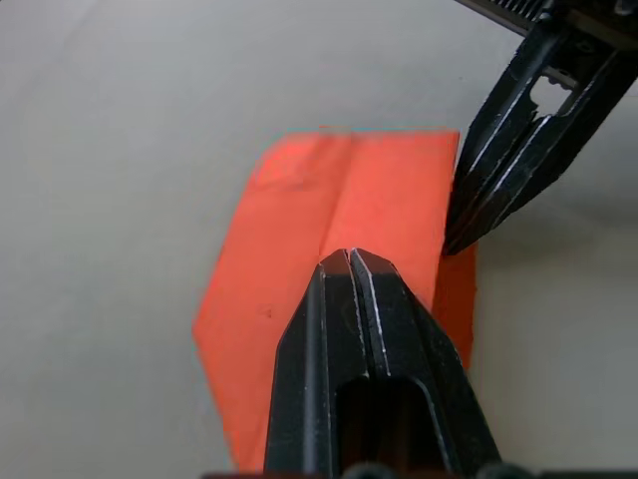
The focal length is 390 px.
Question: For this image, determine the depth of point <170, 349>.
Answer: Looks like 11.0 centimeters.

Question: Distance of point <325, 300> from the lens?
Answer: Point <325, 300> sits about 6.9 centimeters away.

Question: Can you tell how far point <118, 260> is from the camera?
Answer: It's 12.9 centimeters away.

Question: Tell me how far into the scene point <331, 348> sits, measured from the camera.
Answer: It's about 6.1 centimeters away.

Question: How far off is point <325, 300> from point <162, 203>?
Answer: ~9.5 centimeters

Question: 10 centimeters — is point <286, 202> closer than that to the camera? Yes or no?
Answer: no

